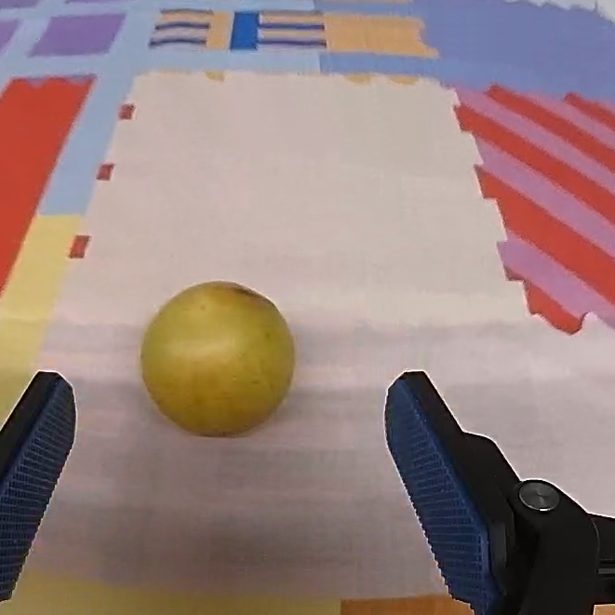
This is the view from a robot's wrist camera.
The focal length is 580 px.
I'd like to know the width of the yellow-green round fruit at x=219, y=347. Answer in cm. Reply in plain English.
=> Around 4.6 cm across.
